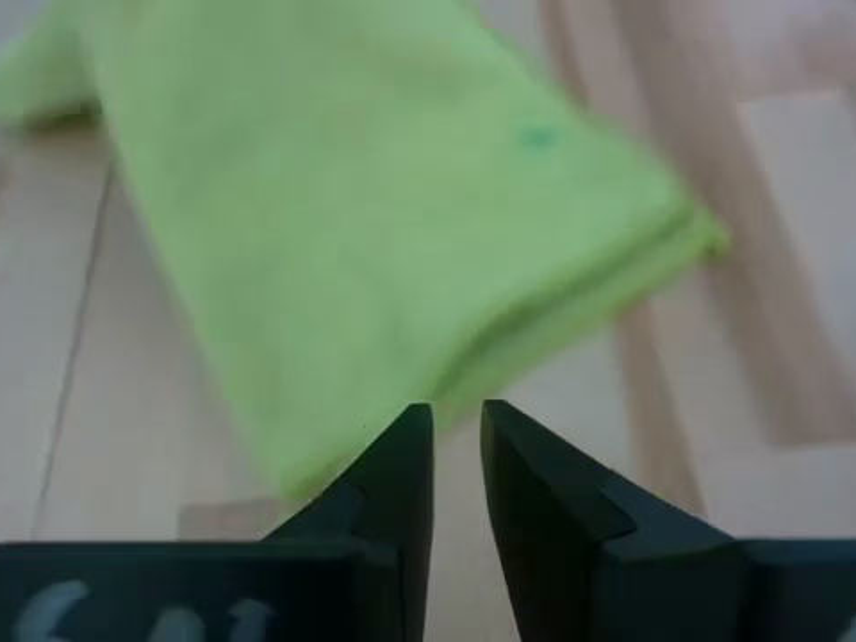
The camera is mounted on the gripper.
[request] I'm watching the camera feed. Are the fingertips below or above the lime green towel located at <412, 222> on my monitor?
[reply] Below
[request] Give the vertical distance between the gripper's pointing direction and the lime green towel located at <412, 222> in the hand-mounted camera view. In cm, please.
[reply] Up: 2.5 cm
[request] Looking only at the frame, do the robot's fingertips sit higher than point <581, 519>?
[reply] Yes
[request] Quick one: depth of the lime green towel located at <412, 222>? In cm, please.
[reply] 17.9 cm
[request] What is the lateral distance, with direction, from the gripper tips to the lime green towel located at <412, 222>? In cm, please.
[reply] Left: 0.6 cm
